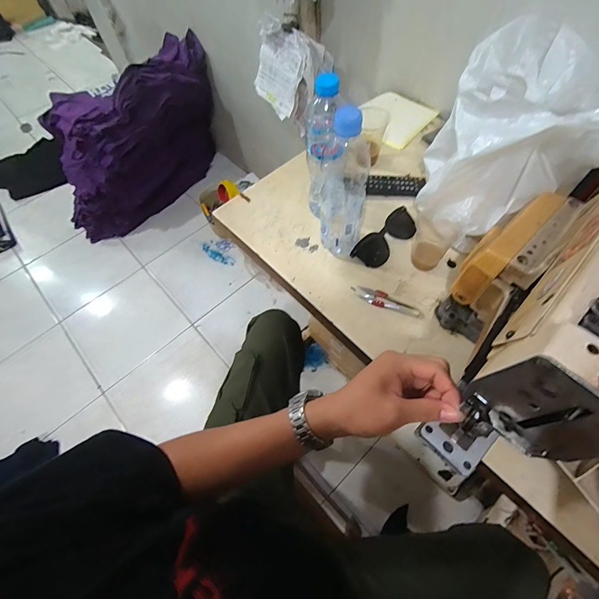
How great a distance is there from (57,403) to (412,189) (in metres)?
1.323

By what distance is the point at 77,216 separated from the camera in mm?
1403

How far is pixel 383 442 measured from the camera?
1.065 metres

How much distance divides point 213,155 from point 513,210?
5.177ft

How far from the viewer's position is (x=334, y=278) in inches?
22.06

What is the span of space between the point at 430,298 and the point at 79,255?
60.39 inches

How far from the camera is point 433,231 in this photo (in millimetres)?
550

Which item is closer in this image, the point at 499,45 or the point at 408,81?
the point at 499,45

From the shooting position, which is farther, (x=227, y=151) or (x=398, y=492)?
(x=227, y=151)

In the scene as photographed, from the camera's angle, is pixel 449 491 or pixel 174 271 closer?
pixel 449 491

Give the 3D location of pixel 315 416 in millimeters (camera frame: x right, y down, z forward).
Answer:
(17, 121, 338)

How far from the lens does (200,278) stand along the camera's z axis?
141.4cm

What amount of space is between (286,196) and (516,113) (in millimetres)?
385

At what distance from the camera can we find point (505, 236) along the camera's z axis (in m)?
0.414

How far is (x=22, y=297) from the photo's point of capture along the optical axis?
136.0 centimetres

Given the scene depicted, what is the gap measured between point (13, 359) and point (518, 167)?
63.70 inches

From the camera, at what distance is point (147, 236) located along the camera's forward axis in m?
1.488

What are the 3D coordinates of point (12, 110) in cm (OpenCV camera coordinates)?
(-150.7, -99.1, 172.3)

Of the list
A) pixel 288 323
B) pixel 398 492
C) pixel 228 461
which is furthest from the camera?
pixel 398 492

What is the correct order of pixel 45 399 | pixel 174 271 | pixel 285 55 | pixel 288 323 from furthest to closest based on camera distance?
pixel 174 271, pixel 45 399, pixel 285 55, pixel 288 323

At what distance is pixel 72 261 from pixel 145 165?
54.6 cm

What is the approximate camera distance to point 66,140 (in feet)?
3.994

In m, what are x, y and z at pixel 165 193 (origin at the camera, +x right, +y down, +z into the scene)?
(-0.649, -0.515, 1.589)
